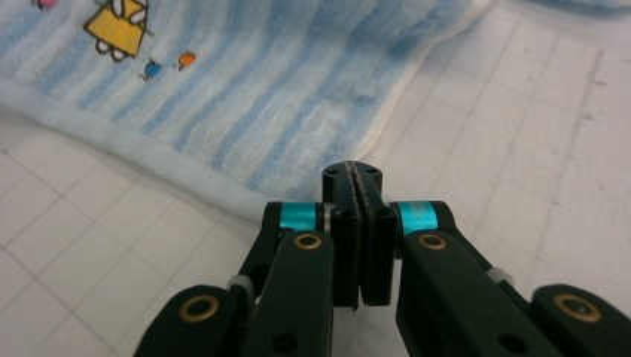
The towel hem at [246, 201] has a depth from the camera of 11.9 centimetres.
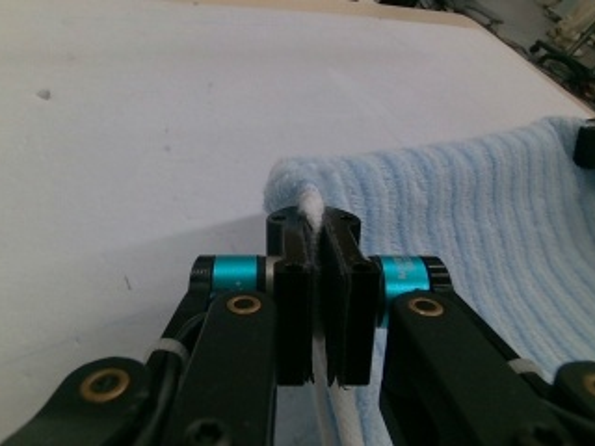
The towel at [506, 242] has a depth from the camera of 21.5 centimetres.
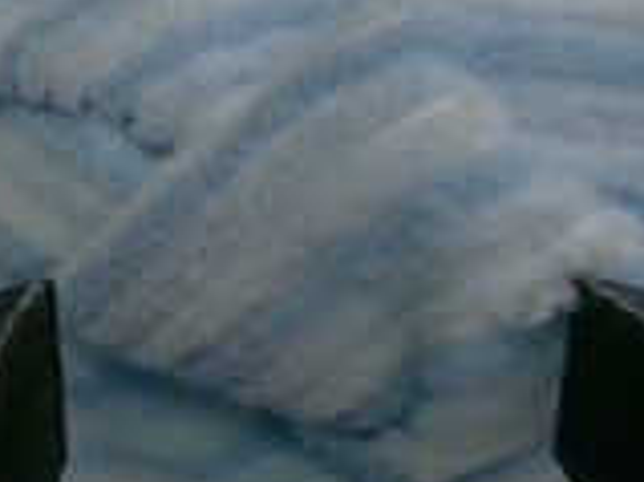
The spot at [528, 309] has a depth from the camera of 9.7 centimetres.
